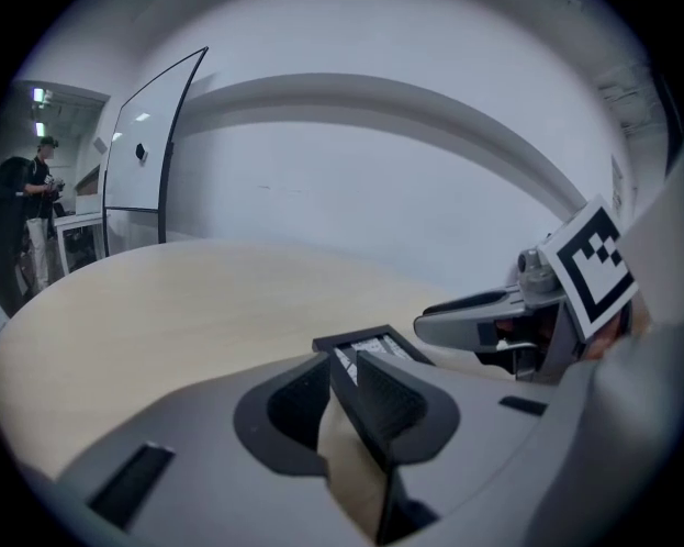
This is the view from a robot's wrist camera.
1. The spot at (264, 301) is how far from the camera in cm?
26.2 centimeters
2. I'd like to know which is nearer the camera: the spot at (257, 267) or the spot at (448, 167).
the spot at (257, 267)
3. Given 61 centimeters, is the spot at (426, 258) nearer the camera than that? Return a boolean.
false
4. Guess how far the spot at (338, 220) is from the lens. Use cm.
76.5 centimeters
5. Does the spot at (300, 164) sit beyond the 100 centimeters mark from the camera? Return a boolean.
false
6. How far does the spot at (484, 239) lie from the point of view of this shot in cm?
69.1 centimeters
